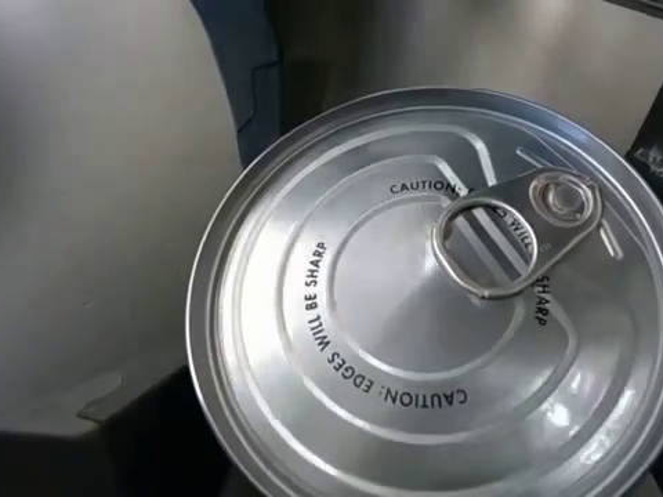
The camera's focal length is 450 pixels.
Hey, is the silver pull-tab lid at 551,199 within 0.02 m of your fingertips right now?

No.

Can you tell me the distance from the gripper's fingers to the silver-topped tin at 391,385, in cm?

3.5

